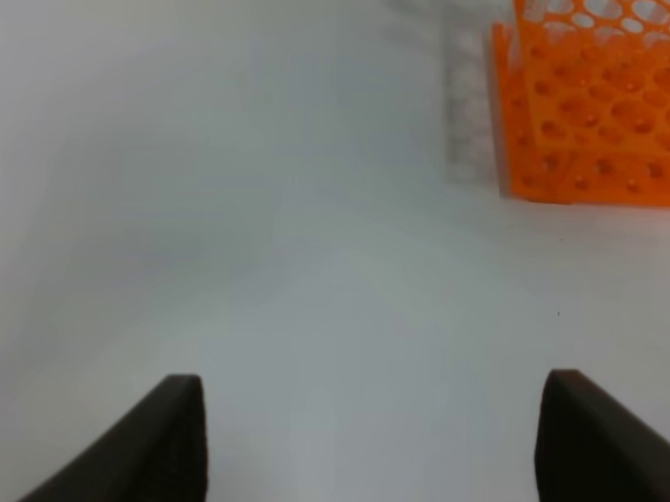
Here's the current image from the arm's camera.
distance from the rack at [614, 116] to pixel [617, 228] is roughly 75mm
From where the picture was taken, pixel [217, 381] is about 386mm away.
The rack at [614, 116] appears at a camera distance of 477mm.
